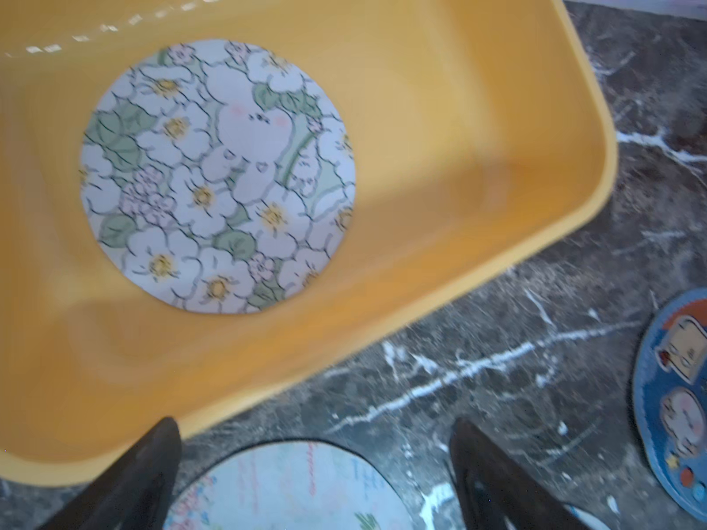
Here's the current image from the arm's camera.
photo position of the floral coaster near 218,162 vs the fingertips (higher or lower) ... higher
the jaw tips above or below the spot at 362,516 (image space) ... above
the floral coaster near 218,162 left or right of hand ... left
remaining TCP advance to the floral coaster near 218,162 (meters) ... 0.142
